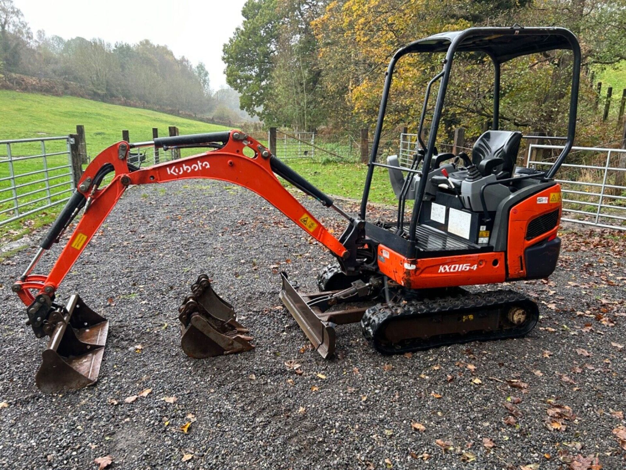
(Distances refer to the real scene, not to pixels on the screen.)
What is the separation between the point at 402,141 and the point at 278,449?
1576 centimetres

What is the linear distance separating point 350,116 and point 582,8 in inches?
658

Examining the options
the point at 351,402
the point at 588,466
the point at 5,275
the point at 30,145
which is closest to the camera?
the point at 588,466

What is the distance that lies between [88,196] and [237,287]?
97.0 inches

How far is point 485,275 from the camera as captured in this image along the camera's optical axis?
4.13 metres

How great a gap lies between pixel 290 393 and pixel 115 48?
66.9m

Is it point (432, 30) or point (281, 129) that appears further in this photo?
point (281, 129)

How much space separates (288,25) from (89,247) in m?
27.9

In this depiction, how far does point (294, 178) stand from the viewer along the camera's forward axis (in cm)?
415

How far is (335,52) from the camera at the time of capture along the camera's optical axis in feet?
70.5

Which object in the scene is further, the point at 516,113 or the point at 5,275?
the point at 516,113

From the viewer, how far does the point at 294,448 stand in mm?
2896

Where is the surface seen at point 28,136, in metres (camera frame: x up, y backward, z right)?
(5.74, -24.94, -16.59)

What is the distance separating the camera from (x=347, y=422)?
3.15m

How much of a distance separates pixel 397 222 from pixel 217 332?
2208 mm

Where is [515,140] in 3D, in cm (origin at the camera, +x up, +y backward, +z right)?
(95, -428, 203)

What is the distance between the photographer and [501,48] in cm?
475

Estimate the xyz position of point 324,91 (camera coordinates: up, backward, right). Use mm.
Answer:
(9693, -28953, 807)

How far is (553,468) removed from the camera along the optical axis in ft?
9.12

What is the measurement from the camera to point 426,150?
392cm

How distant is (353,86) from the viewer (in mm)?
20719

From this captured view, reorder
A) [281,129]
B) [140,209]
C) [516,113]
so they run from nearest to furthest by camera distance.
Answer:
[140,209], [516,113], [281,129]
